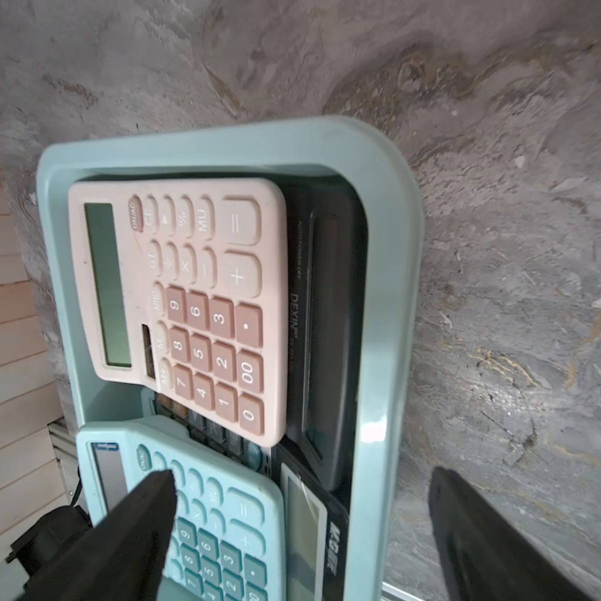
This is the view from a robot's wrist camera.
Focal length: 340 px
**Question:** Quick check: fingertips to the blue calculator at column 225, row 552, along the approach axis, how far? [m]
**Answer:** Approx. 0.053 m.

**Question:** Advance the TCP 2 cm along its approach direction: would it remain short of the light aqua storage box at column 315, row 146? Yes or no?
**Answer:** yes

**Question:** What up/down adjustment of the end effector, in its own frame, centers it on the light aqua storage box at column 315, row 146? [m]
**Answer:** It's 0.080 m up.

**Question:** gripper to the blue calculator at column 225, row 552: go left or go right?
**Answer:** Left, I think.

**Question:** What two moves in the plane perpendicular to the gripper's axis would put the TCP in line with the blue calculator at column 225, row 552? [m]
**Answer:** Shift 0.048 m left and 0.129 m down.

